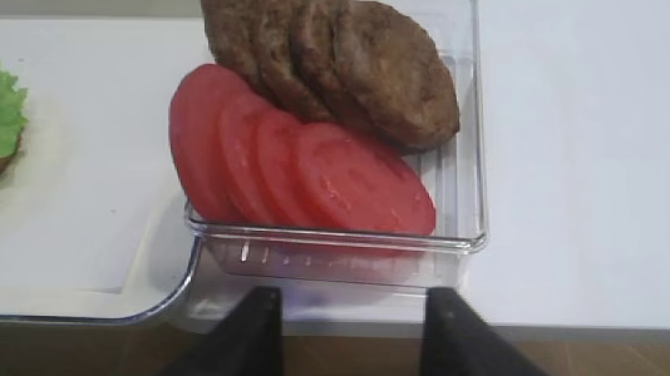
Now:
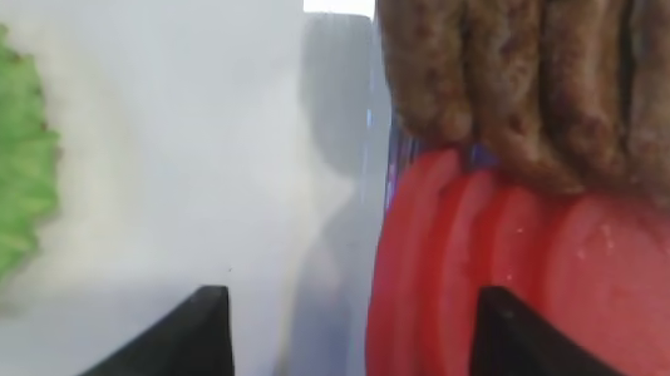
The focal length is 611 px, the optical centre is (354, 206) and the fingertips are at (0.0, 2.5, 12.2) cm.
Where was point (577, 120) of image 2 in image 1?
[304, 52]
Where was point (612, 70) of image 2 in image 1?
[324, 40]
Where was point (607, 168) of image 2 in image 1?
[329, 85]
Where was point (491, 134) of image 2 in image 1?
[265, 68]
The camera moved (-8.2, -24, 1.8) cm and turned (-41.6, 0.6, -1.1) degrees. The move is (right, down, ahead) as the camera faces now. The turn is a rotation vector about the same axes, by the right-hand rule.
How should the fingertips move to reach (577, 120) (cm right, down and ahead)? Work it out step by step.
Match in image 1: (304, 52)
Lens distortion: small
With the camera's turn undone = (304, 52) rotated by (41.6, -0.6, 1.1) degrees = (270, -695)
Parallax in y = -695 − 120 = -815 px
Pixels from centre = -695 − 206 = -901 px
Depth = (focal length × move down − pixels from centre × move ahead) ÷ parallax = (611 × (-24) − (-901) × 1.8) ÷ (-815) = (-14664 − (-1621.8)) ÷ (-815) = -13042.2 ÷ (-815) = 16.0 cm
Right of the camera = (x − centre x) × depth ÷ focal length = (577 − 354) × 16.0 ÷ 611 = 5.8 cm
Down from the camera = (y − centre y) × depth ÷ focal length = (120 − 206) × 16.0 ÷ 611 = -2.3 cm
Offset = (right, down, depth) − fingertips = (5.8, -2.3, 16.0) − (0.0, 2.5, 12.2) = (5.8, -4.8, 3.8) cm
Between the fingers? no
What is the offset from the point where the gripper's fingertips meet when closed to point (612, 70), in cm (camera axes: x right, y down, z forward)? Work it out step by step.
Match in image 1: (324, 40)
Lens distortion: small
With the camera's turn undone = (324, 40) rotated by (41.6, -0.6, 1.1) degrees = (304, -730)
Parallax in y = -730 − 70 = -800 px
Pixels from centre = -730 − 206 = -936 px
Depth = (focal length × move down − pixels from centre × move ahead) ÷ parallax = (611 × (-24) − (-936) × 1.8) ÷ (-800) = (-14664 − (-1684.8)) ÷ (-800) = -12979.2 ÷ (-800) = 16.2 cm
Right of the camera = (x − centre x) × depth ÷ focal length = (612 − 354) × 16.2 ÷ 611 = 6.8 cm
Down from the camera = (y − centre y) × depth ÷ focal length = (70 − 206) × 16.2 ÷ 611 = -3.6 cm
Offset = (right, down, depth) − fingertips = (6.8, -3.6, 16.2) − (0.0, 2.5, 12.2) = (6.8, -6.1, 4.0) cm
Between the fingers? no
